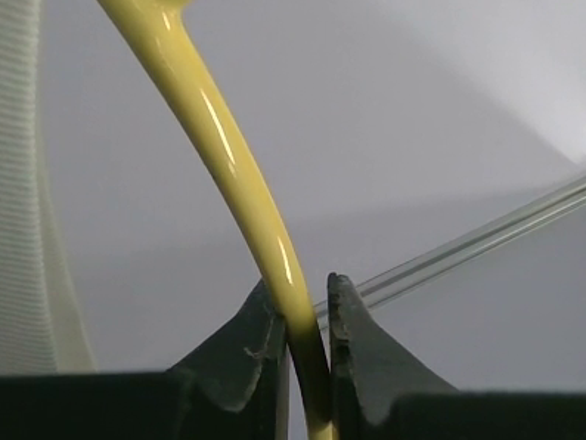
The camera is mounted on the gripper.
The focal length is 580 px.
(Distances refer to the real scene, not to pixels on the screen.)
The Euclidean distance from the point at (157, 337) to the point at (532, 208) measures 55.3 centimeters.
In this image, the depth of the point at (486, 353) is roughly 75.4 centimeters.
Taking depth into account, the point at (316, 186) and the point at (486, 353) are 35.7 centimeters apart.
